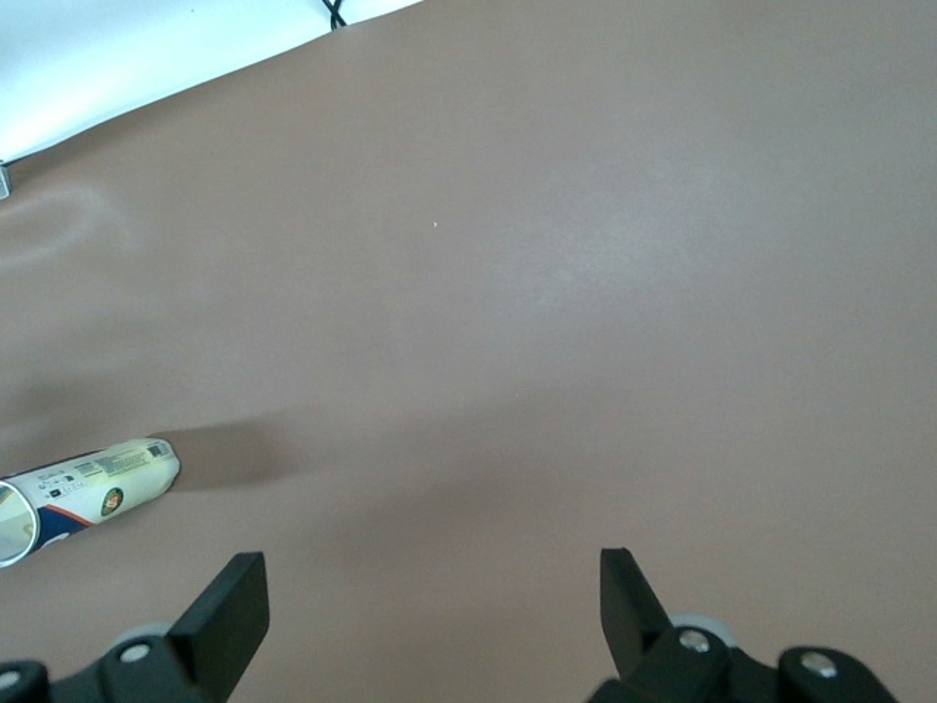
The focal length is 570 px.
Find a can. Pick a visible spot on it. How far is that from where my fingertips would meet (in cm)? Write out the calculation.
Where the fingertips would meet: at (434, 560), depth ≈ 16.4 cm
Can: at (82, 491), depth ≈ 52.9 cm
Ahead = object depth - fingertip depth = 52.9 - 16.4 = 36.5 cm
Right of the fingertips ≈ -35.6 cm
Down from the fingertips ≈ 7.0 cm
Total distance = sqrt(ahead^2 + right^2 + down^2) = sqrt(36.5^2 + (-35.6)^2 + 7.0^2) = 51.5 cm
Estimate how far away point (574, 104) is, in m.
0.61
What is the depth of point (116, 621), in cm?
70.5
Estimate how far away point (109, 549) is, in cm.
70.0
